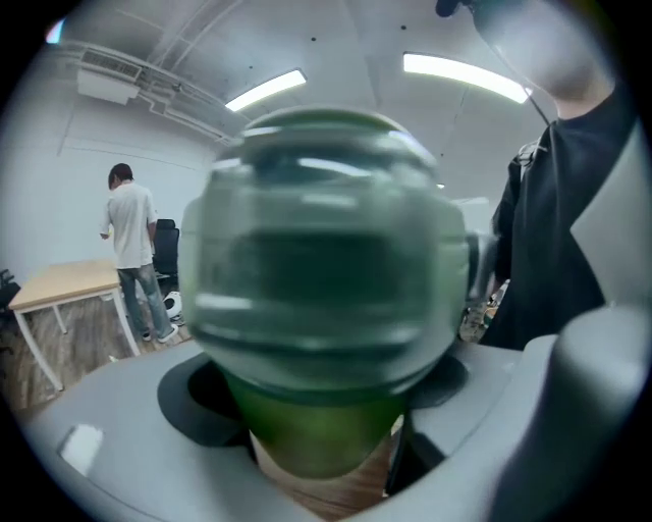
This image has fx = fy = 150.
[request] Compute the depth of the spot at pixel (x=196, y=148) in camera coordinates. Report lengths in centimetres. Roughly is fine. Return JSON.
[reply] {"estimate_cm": 207}
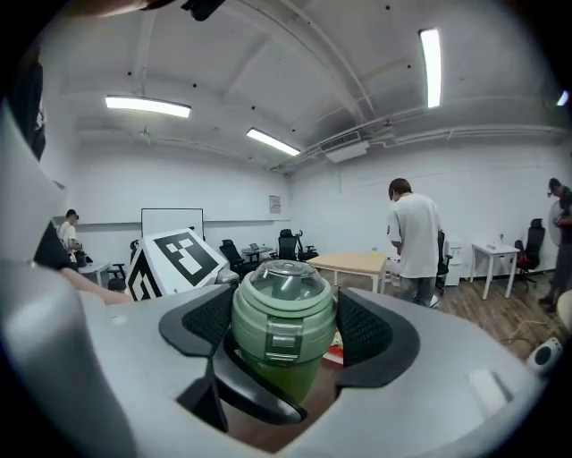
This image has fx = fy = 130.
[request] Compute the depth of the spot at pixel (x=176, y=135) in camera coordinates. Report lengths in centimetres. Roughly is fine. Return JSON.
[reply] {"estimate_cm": 218}
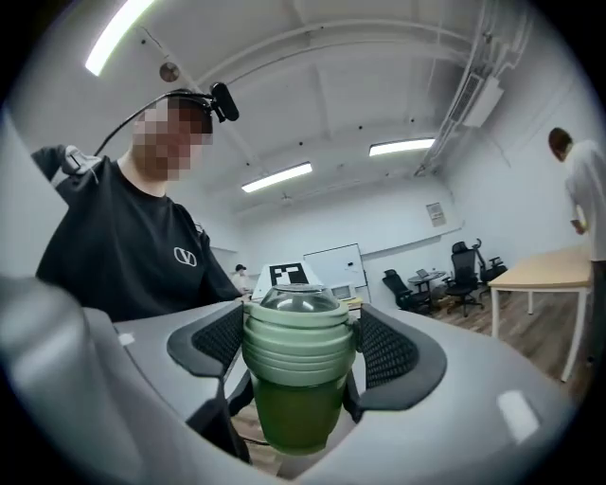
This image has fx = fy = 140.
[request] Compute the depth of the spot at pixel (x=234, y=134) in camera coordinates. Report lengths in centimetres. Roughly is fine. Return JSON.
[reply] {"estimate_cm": 181}
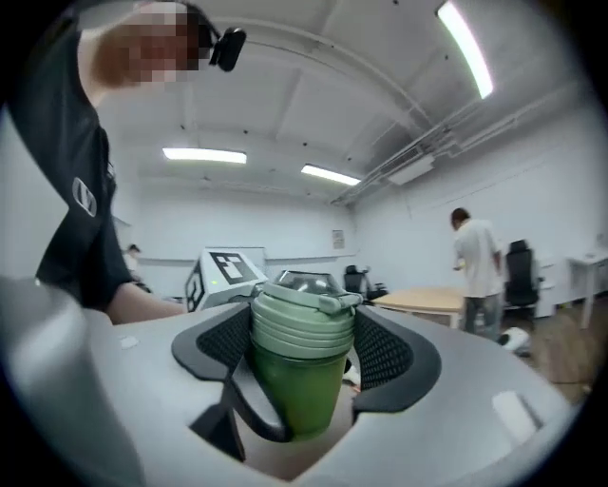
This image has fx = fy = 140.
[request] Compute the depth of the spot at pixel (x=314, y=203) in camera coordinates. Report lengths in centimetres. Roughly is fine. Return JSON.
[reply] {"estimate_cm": 416}
